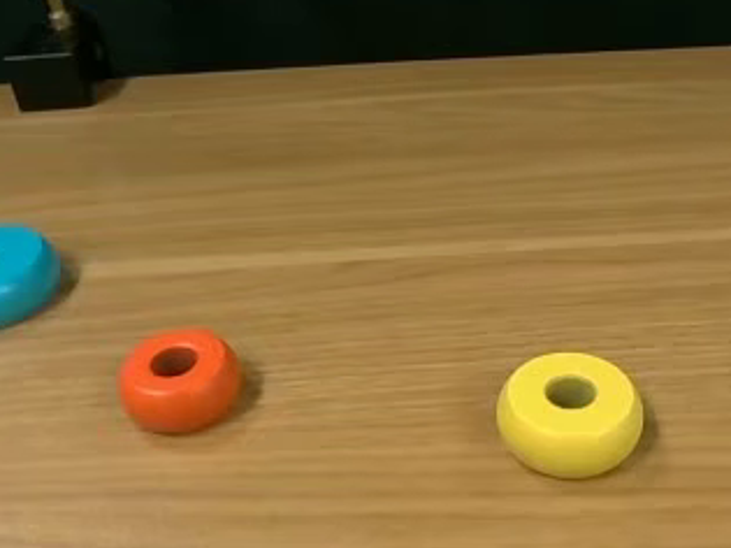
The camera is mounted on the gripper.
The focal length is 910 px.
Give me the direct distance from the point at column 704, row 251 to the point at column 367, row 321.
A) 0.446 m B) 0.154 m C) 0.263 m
B
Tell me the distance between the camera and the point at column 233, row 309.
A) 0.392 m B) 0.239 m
A
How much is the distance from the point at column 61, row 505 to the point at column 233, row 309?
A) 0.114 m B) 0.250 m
A
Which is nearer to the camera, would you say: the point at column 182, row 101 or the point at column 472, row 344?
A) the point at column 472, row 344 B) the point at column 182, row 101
A
